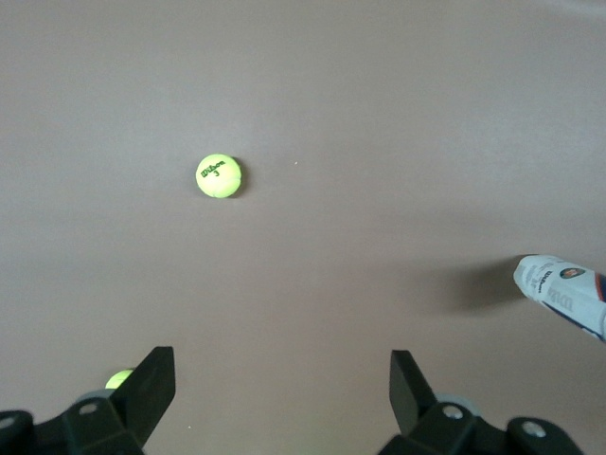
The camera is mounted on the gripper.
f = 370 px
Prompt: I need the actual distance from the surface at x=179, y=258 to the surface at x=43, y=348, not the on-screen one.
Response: 0.329 metres

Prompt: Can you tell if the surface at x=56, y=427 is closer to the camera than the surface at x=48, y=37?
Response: Yes

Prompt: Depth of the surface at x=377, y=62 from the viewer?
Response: 0.573 metres

